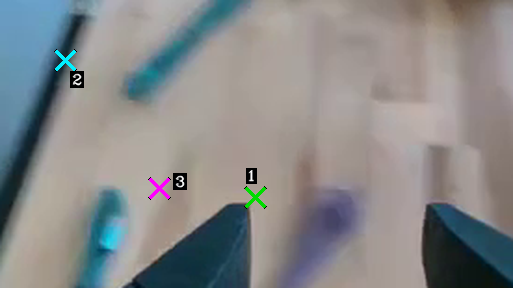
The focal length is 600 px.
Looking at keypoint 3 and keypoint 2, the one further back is keypoint 2.
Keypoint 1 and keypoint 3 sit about 7.8cm from each other.
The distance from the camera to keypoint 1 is 48.0cm.
